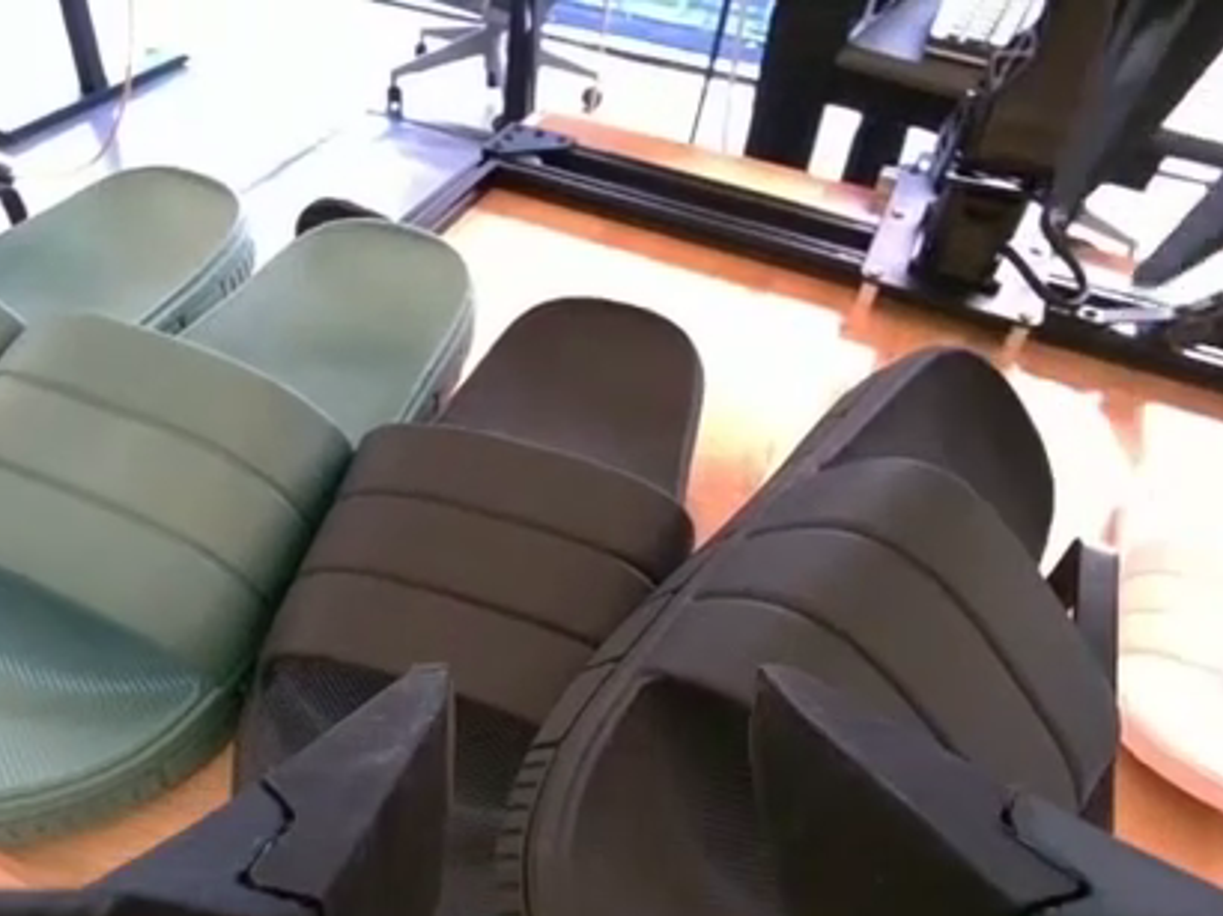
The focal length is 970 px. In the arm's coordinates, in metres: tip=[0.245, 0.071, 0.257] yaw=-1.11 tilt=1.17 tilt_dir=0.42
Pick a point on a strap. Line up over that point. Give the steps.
Strap: pixel (126, 472)
Where the gripper would land: (572, 875)
Offset right in the image ≈ -0.092 m
Offset up in the image ≈ 0.097 m
Image right, in the arm's axes = (cos(yaw), sin(yaw)) = (cos(-1.11), sin(-1.11)) = (0.445, -0.896)
Image up, in the arm's axes = (-sin(yaw), cos(yaw)) = (0.896, 0.445)
Move = offset right × image right + offset up × image up = -0.092 × (0.445, -0.896) + 0.097 × (0.896, 0.445) = (0.046, 0.126) m
New position = tip + move = (0.245, 0.071) + (0.046, 0.126) = (0.291, 0.197) m
Length of the move = √(0.046² + 0.126²) = 0.134 m
Lined up before moving (within 0.02 m)? 0.134 ≥ 0.02, so no
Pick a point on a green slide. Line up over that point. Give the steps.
Green slide: pixel (7, 690)
Where the gripper would land: (572, 875)
Offset right in the image ≈ -0.113 m
Offset up in the image ≈ 0.060 m
Image right, in the arm's axes = (cos(yaw), sin(yaw)) = (cos(-1.11), sin(-1.11)) = (0.445, -0.896)
Image up, in the arm's axes = (-sin(yaw), cos(yaw)) = (0.896, 0.445)
Move = offset right × image right + offset up × image up = -0.113 × (0.445, -0.896) + 0.060 × (0.896, 0.445) = (0.003, 0.128) m
New position = tip + move = (0.245, 0.071) + (0.003, 0.128) = (0.248, 0.199) m
Length of the move = √(0.003² + 0.128²) = 0.128 m
Lined up before moving (within 0.02 m)? 0.128 ≥ 0.02, so no
